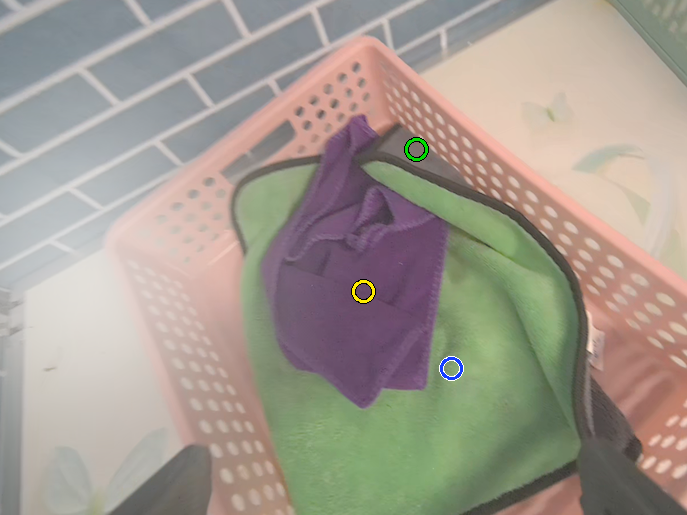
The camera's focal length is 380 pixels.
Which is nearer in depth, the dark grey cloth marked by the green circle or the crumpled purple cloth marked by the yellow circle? the crumpled purple cloth
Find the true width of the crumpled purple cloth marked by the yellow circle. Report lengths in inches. around 5.5 inches
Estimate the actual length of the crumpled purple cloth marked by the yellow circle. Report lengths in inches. around 7.9 inches
